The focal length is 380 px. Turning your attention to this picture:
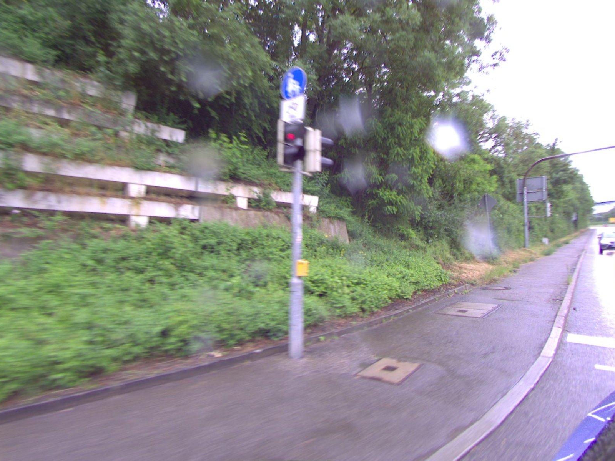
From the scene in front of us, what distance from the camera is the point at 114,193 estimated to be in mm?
6733

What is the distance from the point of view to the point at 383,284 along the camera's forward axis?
7.45 meters

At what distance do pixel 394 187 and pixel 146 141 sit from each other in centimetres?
928

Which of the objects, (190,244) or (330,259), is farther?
(330,259)

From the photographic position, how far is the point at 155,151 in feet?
25.2

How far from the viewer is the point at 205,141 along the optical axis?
30.0ft

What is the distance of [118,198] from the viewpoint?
6.67 meters

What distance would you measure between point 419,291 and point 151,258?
5755 millimetres

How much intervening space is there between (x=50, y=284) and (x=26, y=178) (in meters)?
1.96

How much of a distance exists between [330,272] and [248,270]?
1656mm

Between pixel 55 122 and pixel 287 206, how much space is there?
5.33 m

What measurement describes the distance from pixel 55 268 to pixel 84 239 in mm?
1131

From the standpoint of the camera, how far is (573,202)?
2415 inches

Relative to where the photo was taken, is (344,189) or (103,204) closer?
(103,204)

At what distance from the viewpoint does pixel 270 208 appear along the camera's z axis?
921 cm

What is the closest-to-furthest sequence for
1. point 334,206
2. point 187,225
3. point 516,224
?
point 187,225, point 334,206, point 516,224

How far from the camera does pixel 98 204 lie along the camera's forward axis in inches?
255

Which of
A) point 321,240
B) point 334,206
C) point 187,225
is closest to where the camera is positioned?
point 187,225

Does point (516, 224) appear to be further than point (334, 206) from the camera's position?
Yes

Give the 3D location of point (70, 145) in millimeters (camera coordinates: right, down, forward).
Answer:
(-4041, -1389, 6356)

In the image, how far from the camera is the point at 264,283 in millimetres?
6669

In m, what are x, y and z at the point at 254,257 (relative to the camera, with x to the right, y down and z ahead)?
(-1.06, 0.53, 7.66)

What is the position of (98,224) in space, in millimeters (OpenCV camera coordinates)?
(-3585, -95, 6436)
